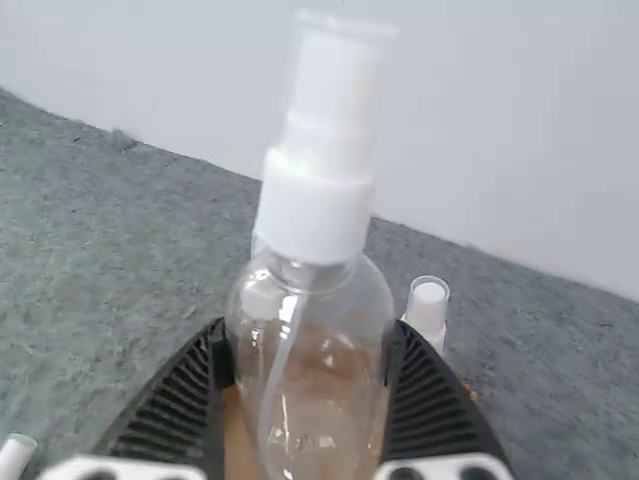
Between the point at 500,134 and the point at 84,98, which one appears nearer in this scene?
the point at 500,134

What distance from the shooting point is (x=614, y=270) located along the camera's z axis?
0.46m

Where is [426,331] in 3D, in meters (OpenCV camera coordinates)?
(0.056, 0.052, 0.257)

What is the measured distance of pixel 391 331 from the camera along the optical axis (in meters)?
0.12

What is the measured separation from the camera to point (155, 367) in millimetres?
364

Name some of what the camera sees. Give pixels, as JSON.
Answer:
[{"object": "clear bottle", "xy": [305, 330]}]

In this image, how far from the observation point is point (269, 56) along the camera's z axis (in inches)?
18.01

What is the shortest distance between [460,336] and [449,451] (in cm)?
35.8

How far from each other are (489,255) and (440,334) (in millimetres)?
276

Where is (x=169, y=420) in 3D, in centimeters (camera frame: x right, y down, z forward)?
(-3.0, 3.4, 8.6)

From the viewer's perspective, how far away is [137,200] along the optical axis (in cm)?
50.7

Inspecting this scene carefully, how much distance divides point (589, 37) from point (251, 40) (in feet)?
0.99

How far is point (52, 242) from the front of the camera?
44.6cm

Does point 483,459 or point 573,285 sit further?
point 573,285

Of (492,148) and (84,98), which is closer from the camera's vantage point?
(492,148)

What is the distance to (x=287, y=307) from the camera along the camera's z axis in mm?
114

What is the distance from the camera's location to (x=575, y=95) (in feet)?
1.23

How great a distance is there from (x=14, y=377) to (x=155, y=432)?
1.110 feet
